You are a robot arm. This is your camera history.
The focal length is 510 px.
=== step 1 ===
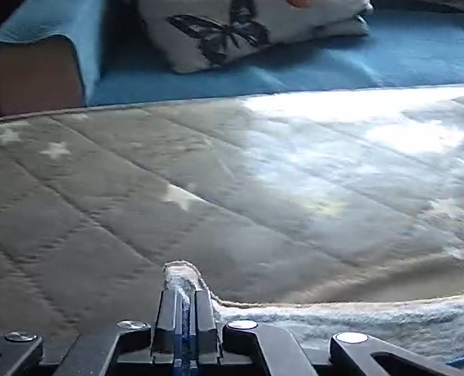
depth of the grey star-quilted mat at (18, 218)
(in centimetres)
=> Approximately 30.3 cm.
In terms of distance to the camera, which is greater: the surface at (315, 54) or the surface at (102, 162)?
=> The surface at (315, 54).
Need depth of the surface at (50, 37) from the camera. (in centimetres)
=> Approximately 97.7 cm.
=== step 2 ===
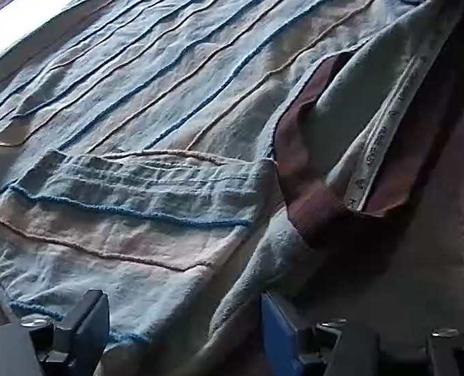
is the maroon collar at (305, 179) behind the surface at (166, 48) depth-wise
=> No.
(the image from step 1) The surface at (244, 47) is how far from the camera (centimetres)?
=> Approximately 126.9 cm.
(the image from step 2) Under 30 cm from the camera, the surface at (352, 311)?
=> Yes.
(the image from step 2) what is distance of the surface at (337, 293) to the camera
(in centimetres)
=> Approximately 17.7 cm.
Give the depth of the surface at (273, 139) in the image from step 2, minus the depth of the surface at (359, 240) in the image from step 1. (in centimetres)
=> -4.8 cm.
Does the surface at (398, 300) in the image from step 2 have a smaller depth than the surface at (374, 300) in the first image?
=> Yes.
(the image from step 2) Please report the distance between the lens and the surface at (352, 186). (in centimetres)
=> Approximately 19.9 cm.
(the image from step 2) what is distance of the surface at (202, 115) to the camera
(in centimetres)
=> Approximately 27.0 cm.
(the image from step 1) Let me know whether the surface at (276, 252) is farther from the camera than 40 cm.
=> No.
